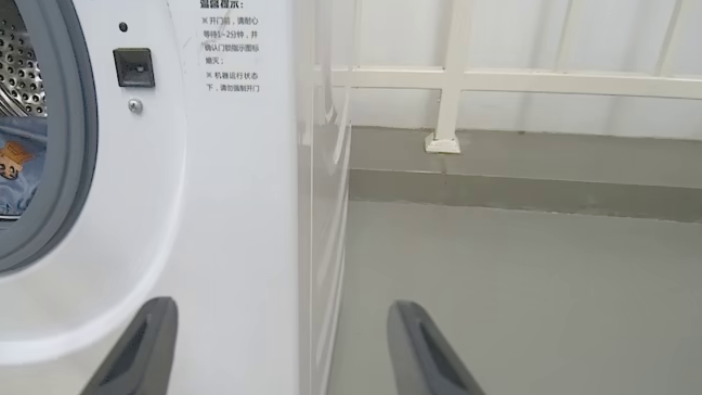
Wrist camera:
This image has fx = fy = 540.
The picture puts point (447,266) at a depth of 89.0cm.
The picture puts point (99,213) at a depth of 32.6cm.
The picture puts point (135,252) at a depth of 33.5cm.
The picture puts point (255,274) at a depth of 31.6cm.
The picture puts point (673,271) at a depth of 90.9cm.
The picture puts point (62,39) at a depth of 27.1cm.
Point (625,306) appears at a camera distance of 82.7cm.
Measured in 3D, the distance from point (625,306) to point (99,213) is 76.5cm.
